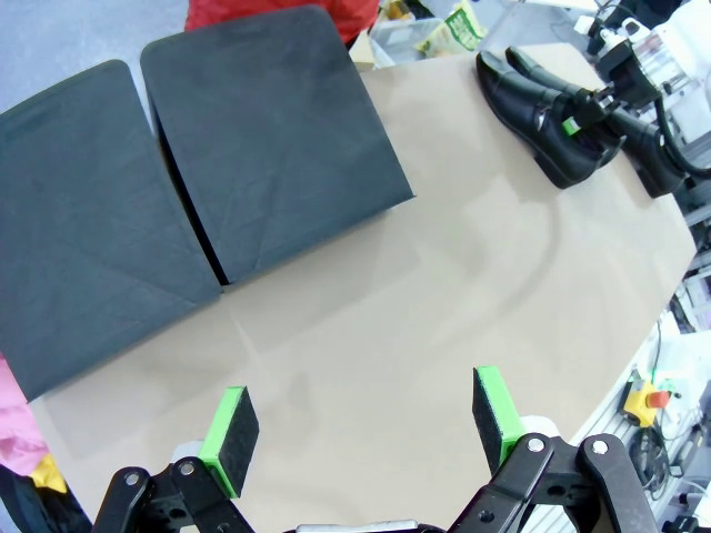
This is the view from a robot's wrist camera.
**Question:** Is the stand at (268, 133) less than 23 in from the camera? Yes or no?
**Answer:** yes

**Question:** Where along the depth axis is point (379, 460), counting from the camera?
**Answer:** 39.4 cm

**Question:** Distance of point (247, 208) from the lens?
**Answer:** 35.0 cm

